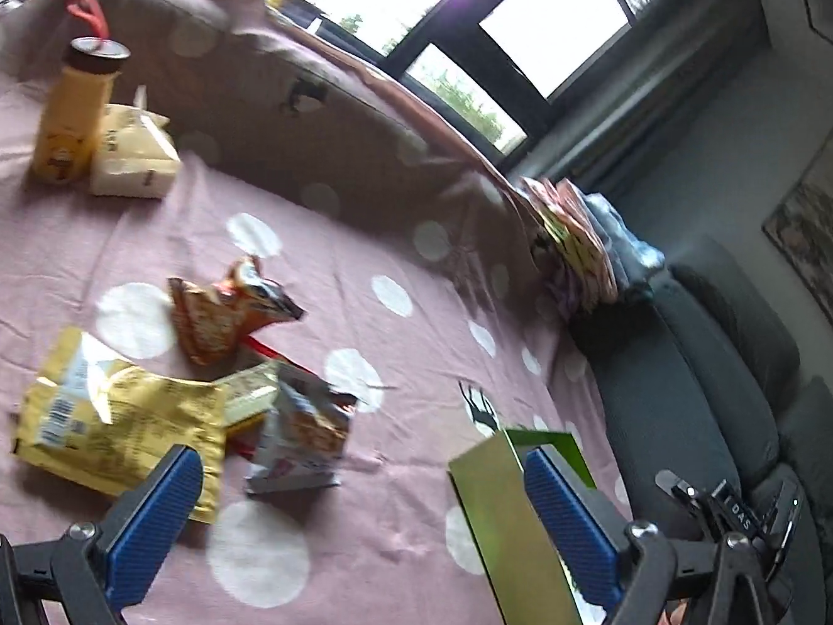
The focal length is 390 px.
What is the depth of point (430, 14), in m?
0.88
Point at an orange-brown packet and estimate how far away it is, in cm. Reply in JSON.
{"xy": [227, 318], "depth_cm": 26.4}
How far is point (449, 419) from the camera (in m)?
0.42
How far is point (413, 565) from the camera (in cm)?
26.0
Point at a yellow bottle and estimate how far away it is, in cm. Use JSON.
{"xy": [73, 116], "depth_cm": 21.8}
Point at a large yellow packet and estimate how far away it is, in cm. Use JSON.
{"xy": [114, 424], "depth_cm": 16.7}
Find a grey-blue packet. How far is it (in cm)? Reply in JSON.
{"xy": [302, 437], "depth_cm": 23.3}
